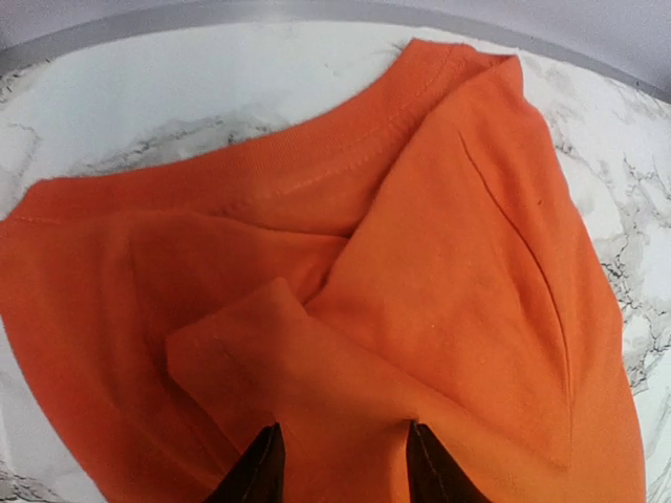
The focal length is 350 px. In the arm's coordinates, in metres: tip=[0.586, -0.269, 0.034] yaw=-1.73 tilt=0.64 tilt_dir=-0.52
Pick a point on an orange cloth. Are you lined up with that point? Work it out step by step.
Orange cloth: pixel (348, 275)
Where the gripper would land if it went straight down: (340, 436)
Error right in the picture ≈ 0.006 m
Error up in the picture ≈ 0.051 m
Picture right, in the arm's axes = (cos(yaw), sin(yaw)) = (cos(-1.73), sin(-1.73)) = (-0.159, -0.987)
Picture up, in the arm's axes = (-sin(yaw), cos(yaw)) = (0.987, -0.159)
Move = error right × picture right + error up × picture up = 0.006 × (-0.159, -0.987) + 0.051 × (0.987, -0.159) = (0.049, -0.014) m
Goal = tip + move = (0.586, -0.269) + (0.049, -0.014) = (0.635, -0.283) m
Length of the move = √(0.049² + (-0.014)²) = 0.051 m
Lined up (within 0.02 m)? 0.051 ≥ 0.02, so no
